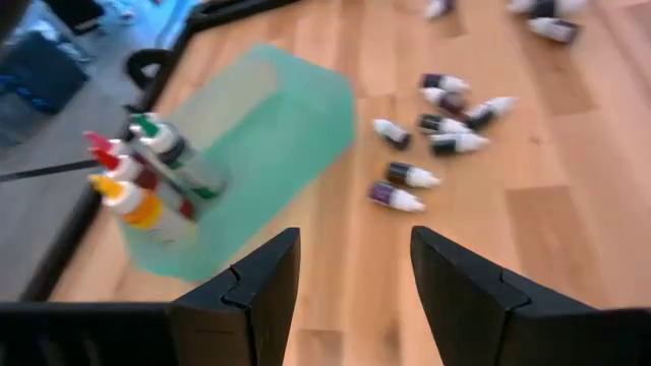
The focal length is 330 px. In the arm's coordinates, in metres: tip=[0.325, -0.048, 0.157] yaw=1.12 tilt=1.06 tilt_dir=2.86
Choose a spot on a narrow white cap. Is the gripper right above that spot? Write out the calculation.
Narrow white cap: pixel (405, 202)
Going straight down, the gripper lands at: (409, 353)
Gap right in the picture ≈ 0.015 m
Gap up in the picture ≈ 0.113 m
Picture right, in the arm's axes = (cos(yaw), sin(yaw)) = (cos(1.12), sin(1.12)) = (0.436, 0.900)
Picture up, in the arm's axes = (-sin(yaw), cos(yaw)) = (-0.900, 0.436)
Move = gap right × picture right + gap up × picture up = 0.015 × (0.436, 0.900) + 0.113 × (-0.900, 0.436) = (-0.095, 0.063) m
Goal = tip + move = (0.325, -0.048) + (-0.095, 0.063) = (0.230, 0.015) m
Distance to move = √((-0.095)² + 0.063²) = 0.114 m
Lined up (within 0.02 m)? 0.114 ≥ 0.02, so no
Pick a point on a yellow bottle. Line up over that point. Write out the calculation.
Yellow bottle: pixel (132, 201)
Going straight down, the gripper lands at: (409, 353)
Gap right in the picture ≈ -0.211 m
Gap up in the picture ≈ 0.115 m
Picture right, in the arm's axes = (cos(yaw), sin(yaw)) = (cos(1.12), sin(1.12)) = (0.436, 0.900)
Picture up, in the arm's axes = (-sin(yaw), cos(yaw)) = (-0.900, 0.436)
Move = gap right × picture right + gap up × picture up = -0.211 × (0.436, 0.900) + 0.115 × (-0.900, 0.436) = (-0.195, -0.140) m
Goal = tip + move = (0.325, -0.048) + (-0.195, -0.140) = (0.130, -0.188) m
Distance to move = √((-0.195)² + (-0.140)²) = 0.240 m
Already lined up (within 0.02 m)? 0.240 ≥ 0.02, so no
